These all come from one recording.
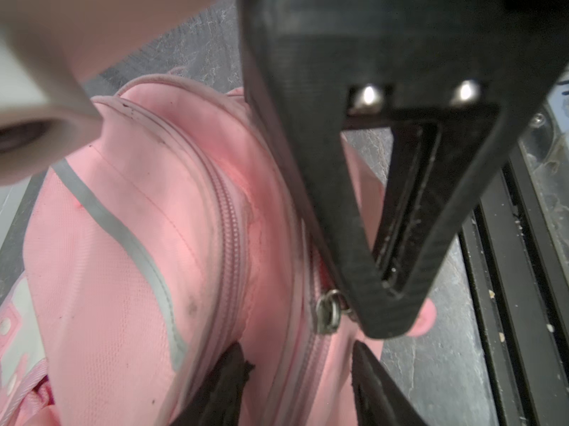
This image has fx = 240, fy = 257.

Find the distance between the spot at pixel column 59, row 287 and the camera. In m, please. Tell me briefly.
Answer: It's roughly 0.154m from the lens.
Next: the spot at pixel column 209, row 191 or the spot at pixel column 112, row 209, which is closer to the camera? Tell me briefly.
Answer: Should be the spot at pixel column 209, row 191.
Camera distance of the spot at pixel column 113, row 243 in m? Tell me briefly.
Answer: 0.127m.
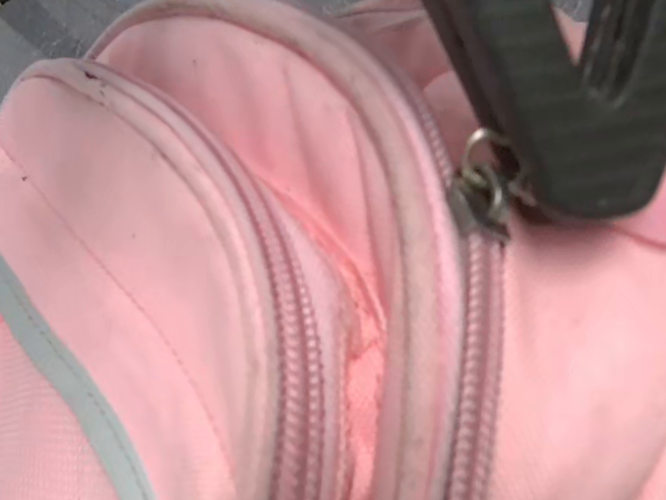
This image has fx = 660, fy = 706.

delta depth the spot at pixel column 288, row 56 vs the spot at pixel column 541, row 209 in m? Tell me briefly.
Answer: by 0.042m
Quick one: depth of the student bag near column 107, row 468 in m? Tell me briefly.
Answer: Roughly 0.129m from the viewpoint.
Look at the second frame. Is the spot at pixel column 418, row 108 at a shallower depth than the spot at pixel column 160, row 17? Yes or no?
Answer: yes
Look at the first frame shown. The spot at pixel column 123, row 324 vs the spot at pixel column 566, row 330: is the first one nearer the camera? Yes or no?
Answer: yes
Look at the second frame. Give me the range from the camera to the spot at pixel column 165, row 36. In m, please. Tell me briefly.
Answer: Estimated at 0.173m.
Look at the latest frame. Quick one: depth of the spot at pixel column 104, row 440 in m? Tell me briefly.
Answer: Depth: 0.131m.
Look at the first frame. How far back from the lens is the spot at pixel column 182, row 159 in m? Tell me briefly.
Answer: I'd say 0.103m.
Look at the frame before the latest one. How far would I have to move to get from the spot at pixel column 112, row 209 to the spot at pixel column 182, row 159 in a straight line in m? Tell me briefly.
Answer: 0.056m
